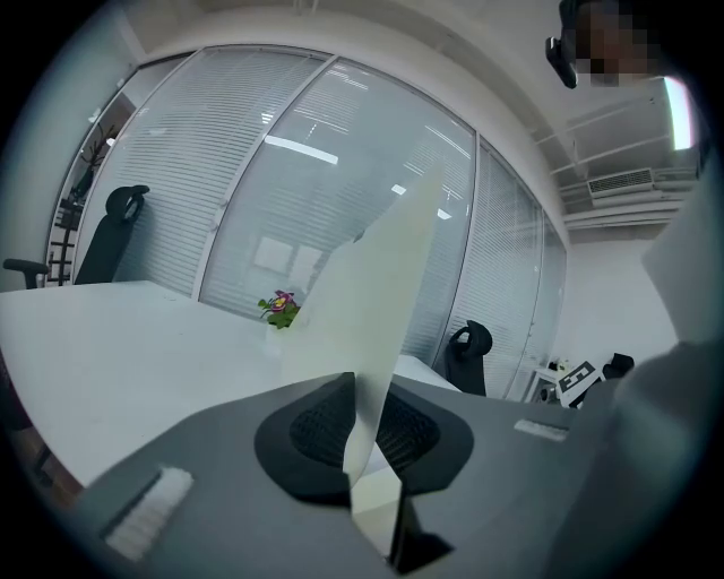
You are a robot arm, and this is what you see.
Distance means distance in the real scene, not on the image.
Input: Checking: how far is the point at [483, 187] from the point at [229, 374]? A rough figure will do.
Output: Estimated: 145 cm.
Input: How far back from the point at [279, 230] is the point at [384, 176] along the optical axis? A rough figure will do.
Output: By about 10 cm.
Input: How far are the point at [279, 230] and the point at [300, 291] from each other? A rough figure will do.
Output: Looks like 24 cm.
